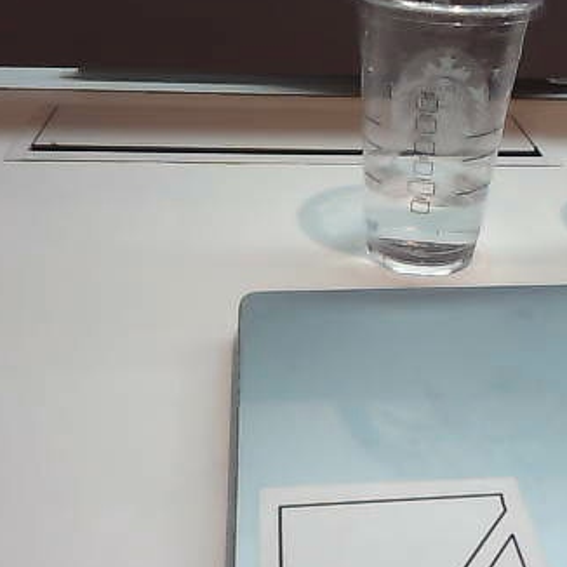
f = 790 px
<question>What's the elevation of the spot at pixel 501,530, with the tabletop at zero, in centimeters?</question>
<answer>2.2 centimeters</answer>
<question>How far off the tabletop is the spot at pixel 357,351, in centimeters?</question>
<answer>2.0 centimeters</answer>
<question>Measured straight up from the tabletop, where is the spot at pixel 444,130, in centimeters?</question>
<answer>8.7 centimeters</answer>
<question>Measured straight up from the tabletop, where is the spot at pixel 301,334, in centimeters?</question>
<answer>2.0 centimeters</answer>
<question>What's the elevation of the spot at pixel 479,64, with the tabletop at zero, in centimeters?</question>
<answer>12.0 centimeters</answer>
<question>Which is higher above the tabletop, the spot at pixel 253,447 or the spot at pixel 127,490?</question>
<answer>the spot at pixel 253,447</answer>
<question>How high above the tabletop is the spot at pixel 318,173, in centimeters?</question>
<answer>0.0 centimeters</answer>
